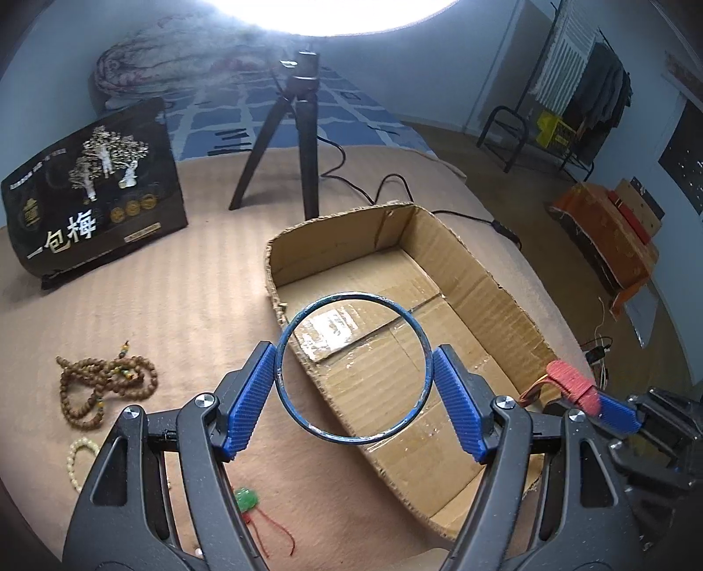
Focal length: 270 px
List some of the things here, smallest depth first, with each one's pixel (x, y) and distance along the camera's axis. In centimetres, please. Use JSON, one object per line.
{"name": "black tripod", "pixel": [299, 97], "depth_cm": 20.9}
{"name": "cardboard box", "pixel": [365, 361], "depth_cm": 21.6}

